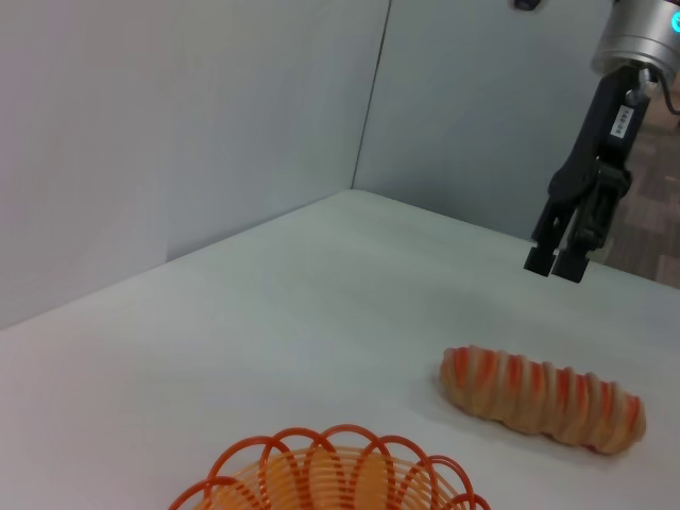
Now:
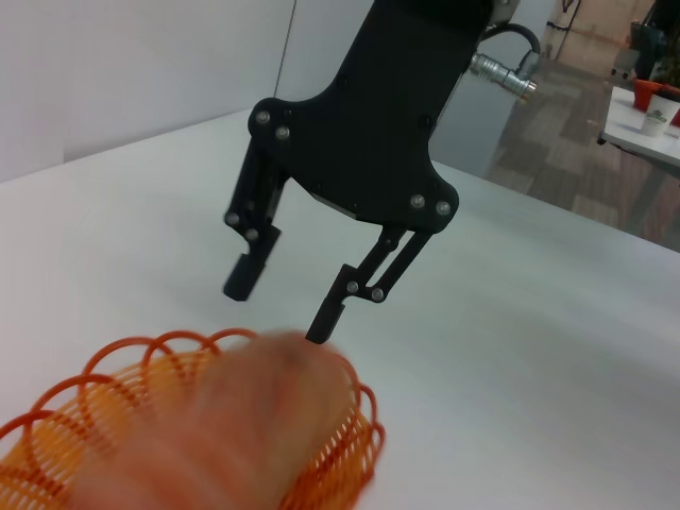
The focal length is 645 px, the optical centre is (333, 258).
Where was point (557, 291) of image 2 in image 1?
[659, 371]
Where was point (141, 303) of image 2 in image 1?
[247, 395]
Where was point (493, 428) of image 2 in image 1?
out of view
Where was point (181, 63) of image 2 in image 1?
[270, 159]
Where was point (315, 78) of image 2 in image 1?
[392, 160]
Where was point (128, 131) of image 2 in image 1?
[223, 224]
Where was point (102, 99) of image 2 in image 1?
[202, 198]
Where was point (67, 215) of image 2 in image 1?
[174, 309]
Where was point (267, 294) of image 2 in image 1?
[364, 383]
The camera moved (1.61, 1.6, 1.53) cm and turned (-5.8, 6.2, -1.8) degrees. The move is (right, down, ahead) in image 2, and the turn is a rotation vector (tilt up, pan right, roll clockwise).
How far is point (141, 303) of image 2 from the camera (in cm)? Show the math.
Match in image 1: (247, 395)
Lens distortion: small
With the camera's turn undone = (247, 395) rotated by (5.8, -6.2, 1.8) degrees = (173, 326)
Parallax in x = 173 − 141 = 32 px
Pixels from centre = 173 − 333 = -160 px
Depth = (focal length × move right − pixels from centre × move ahead) / parallax = (645 × 1.61 − (-160) × 1.53) / 32 = (1038.45 − (-244.8)) / 32 = 1283.25 / 32 = 40.1 cm
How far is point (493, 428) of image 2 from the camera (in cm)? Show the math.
Match in image 1: out of view, so can't triangulate
Depth ≈ 38.5 cm
